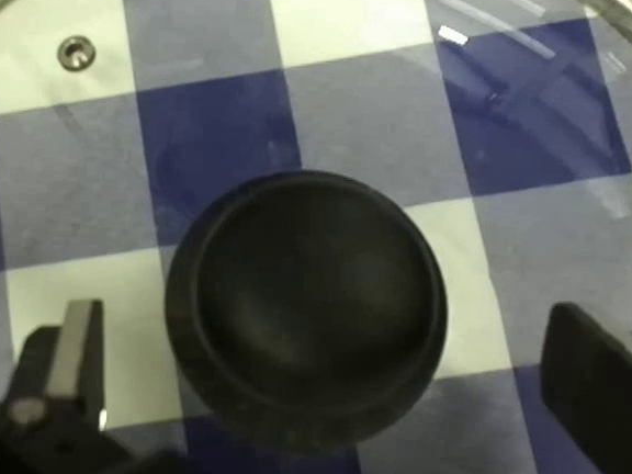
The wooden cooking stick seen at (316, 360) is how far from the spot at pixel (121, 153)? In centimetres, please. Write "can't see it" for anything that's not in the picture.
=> can't see it
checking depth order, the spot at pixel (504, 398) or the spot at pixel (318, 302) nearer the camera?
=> the spot at pixel (318, 302)
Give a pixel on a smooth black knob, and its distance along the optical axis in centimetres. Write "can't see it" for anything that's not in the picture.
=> (309, 298), 15.3 cm
